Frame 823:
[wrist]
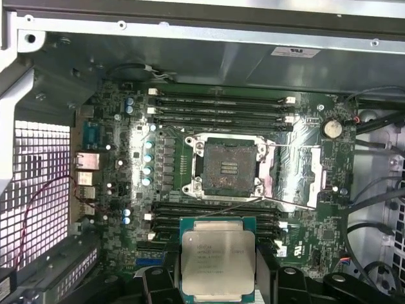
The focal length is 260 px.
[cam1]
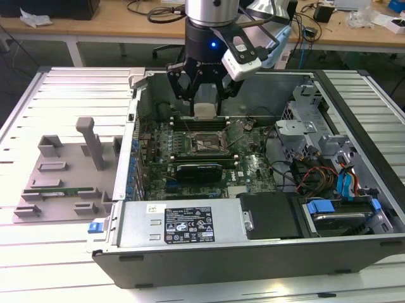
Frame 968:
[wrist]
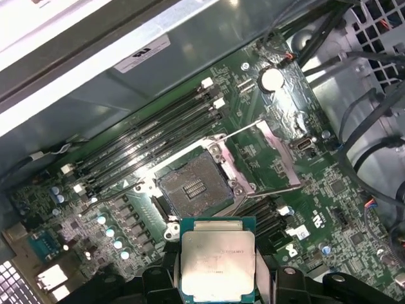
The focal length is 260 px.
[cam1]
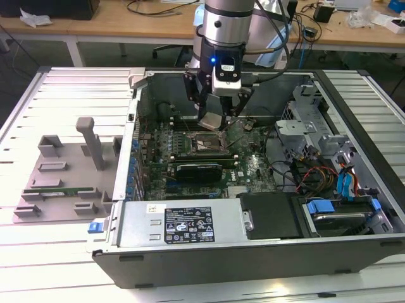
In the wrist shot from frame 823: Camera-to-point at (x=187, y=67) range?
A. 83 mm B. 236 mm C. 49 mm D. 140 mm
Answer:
B
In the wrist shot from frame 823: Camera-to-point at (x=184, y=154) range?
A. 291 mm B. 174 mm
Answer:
A
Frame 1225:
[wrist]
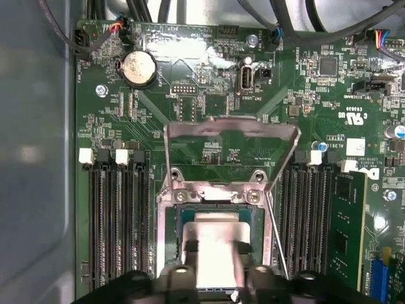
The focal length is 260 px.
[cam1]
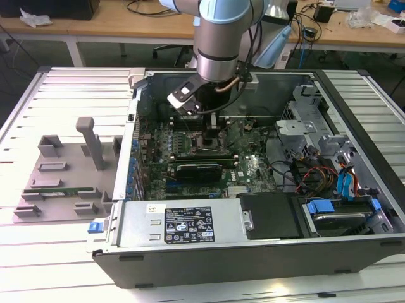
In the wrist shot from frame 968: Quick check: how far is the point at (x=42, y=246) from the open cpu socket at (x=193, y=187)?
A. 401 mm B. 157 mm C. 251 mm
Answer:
B
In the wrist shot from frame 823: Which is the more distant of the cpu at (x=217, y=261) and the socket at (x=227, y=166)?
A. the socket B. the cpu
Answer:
A
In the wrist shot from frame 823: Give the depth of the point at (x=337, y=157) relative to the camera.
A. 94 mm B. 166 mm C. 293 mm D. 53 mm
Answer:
C
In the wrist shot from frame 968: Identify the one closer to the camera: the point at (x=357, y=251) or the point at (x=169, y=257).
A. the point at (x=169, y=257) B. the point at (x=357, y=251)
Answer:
A
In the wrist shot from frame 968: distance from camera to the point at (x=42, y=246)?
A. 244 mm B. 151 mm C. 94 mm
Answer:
A
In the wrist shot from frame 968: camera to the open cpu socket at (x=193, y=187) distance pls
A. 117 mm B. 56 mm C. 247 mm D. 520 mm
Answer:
C
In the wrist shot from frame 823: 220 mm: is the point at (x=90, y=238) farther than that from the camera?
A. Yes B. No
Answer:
A
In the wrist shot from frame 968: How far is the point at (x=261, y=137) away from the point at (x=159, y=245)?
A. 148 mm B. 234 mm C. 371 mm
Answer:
A
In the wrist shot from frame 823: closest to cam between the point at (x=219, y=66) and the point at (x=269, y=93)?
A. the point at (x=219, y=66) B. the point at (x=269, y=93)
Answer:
A
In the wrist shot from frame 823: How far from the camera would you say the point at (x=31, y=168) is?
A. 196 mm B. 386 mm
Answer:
A
